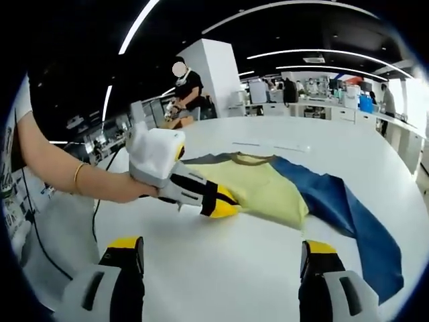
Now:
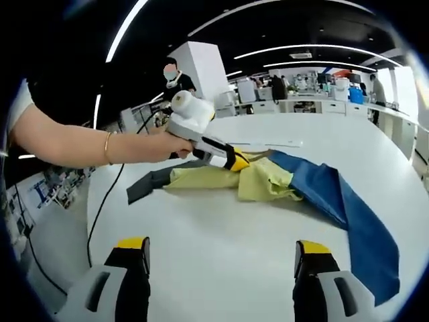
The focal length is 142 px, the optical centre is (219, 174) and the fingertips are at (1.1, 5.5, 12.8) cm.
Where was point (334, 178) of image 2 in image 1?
[340, 188]
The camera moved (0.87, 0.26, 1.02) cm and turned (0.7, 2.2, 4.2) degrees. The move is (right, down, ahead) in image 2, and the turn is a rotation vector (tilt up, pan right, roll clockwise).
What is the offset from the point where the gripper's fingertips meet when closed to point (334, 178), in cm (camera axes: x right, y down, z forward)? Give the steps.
In image 1: (340, 188)
Lens distortion: too large to triangulate
Depth ≈ 19.9 cm
Right of the camera ≈ 21.1 cm
Down from the camera ≈ 0.8 cm
Offset = (right, down, depth) − fingertips = (21.1, 0.8, 19.9) − (1.1, 5.5, 12.8) = (20.0, -4.7, 7.1) cm
Is that point where the fingertips would close? no
